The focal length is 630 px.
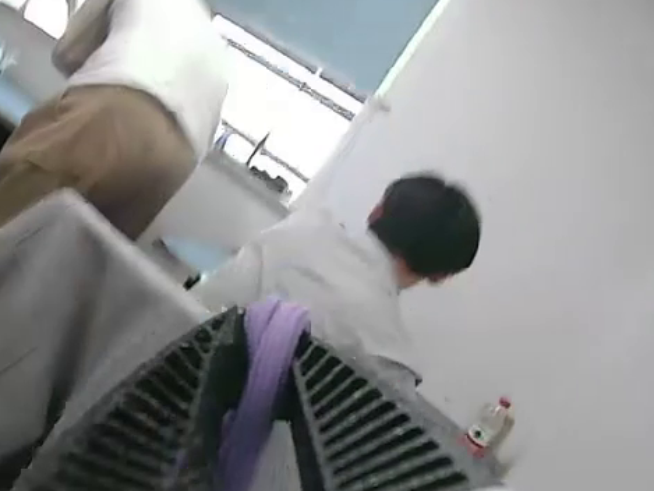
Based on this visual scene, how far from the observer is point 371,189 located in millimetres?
2092

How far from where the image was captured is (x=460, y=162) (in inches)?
79.95

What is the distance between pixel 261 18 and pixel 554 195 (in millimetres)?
1258

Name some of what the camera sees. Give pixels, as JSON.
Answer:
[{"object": "pouch", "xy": [258, 382]}]

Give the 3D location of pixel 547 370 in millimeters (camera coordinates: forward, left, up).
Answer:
(1919, -654, -369)

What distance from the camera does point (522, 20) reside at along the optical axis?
2019mm

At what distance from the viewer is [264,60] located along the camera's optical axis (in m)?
2.371

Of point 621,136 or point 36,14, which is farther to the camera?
point 36,14

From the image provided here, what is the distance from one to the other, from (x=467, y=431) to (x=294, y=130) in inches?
47.15

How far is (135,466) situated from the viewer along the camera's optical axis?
3.54 inches

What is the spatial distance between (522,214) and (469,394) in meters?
0.577

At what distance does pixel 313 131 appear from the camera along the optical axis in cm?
231.6

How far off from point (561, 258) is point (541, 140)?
1.223 ft

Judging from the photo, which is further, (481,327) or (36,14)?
(36,14)

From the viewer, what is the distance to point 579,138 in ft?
6.390

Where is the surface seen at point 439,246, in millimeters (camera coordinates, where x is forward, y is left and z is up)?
(1042, -186, -1)

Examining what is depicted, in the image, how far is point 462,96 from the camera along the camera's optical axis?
6.711ft
